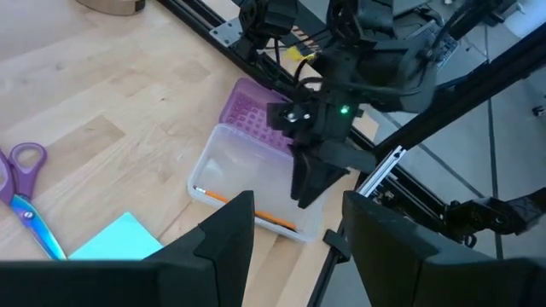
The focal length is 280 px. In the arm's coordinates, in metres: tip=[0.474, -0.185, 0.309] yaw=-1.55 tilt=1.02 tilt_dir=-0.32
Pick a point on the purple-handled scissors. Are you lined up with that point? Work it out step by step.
Purple-handled scissors: at (18, 175)
Spot straight below the gripper: (164, 294)
Gap right in the image ≈ -0.192 m
Gap up in the image ≈ 0.117 m
Image right, in the arm's axes = (cos(yaw), sin(yaw)) = (cos(-1.55), sin(-1.55)) = (0.021, -1.000)
Image up, in the arm's axes = (-sin(yaw), cos(yaw)) = (1.000, 0.021)
Move = gap right × image right + gap up × image up = -0.192 × (0.021, -1.000) + 0.117 × (1.000, 0.021) = (0.113, 0.194) m
Goal = tip + move = (0.474, -0.185) + (0.113, 0.194) = (0.587, 0.009) m
Distance to move = √(0.113² + 0.194²) = 0.225 m
Lined up (within 0.02 m)? 0.225 ≥ 0.02, so no
